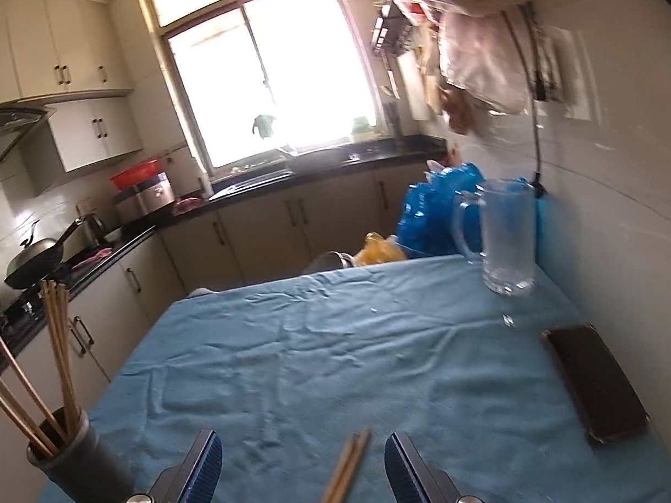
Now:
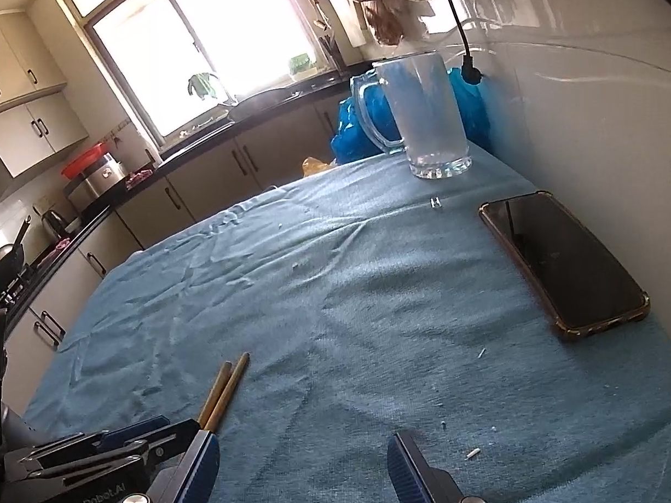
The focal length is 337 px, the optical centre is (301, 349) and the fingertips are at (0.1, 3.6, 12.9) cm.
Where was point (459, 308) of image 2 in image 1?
[529, 415]
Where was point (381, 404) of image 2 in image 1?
[481, 479]
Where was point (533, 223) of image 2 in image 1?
[581, 354]
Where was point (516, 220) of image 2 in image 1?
[569, 348]
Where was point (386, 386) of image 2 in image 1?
[482, 466]
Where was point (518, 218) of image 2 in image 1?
[570, 347]
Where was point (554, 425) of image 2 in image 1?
[584, 497]
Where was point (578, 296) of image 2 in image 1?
[604, 413]
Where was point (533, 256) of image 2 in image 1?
[579, 380]
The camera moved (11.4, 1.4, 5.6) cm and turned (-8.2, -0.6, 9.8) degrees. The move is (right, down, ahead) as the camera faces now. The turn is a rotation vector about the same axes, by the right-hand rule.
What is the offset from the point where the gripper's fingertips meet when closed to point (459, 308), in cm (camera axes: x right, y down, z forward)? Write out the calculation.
In image 1: (529, 415)
Lens distortion: too large to triangulate
Depth by eye ≈ 19.9 cm
Right of the camera ≈ 10.2 cm
Down from the camera ≈ -2.6 cm
From the fingertips = (right, down, depth) − fingertips = (10.2, -2.6, 19.9) − (0.1, 3.6, 12.9) = (10.1, -6.2, 7.0) cm
Is that point where the fingertips would close? no
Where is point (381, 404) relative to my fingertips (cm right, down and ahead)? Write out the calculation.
In image 1: (481, 479)
Lens distortion: too large to triangulate
Depth by eye ≈ 17.9 cm
Right of the camera ≈ 4.4 cm
Down from the camera ≈ 3.0 cm
From the fingertips = (right, down, depth) − fingertips = (4.4, 3.0, 17.9) − (0.1, 3.6, 12.9) = (4.3, -0.6, 5.0) cm
Is that point where the fingertips would close? no
